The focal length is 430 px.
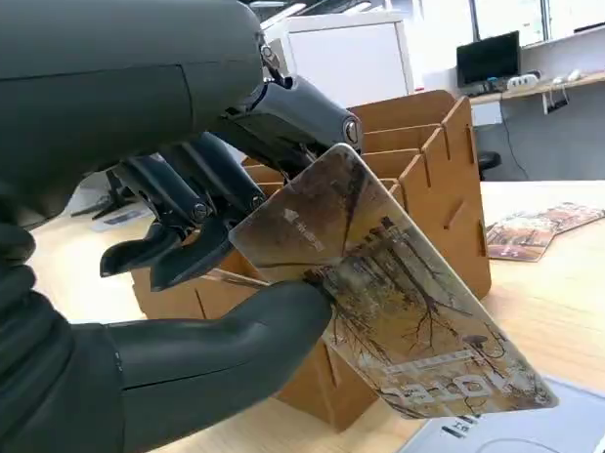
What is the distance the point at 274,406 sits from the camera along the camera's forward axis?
253 mm

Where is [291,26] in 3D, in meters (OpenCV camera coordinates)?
(-0.012, -0.229, 0.488)

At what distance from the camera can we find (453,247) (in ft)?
0.889

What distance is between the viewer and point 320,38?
51.7cm

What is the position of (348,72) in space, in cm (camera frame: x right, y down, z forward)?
(6.1, -20.2, 55.6)

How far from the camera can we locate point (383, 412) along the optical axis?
0.747ft

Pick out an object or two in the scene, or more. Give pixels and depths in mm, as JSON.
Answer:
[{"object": "card rack", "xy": [416, 185], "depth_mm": 233}]

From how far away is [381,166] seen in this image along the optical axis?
0.892 feet

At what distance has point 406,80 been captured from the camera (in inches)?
25.21

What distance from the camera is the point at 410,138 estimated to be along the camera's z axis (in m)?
0.279

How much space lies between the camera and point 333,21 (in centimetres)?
52.5
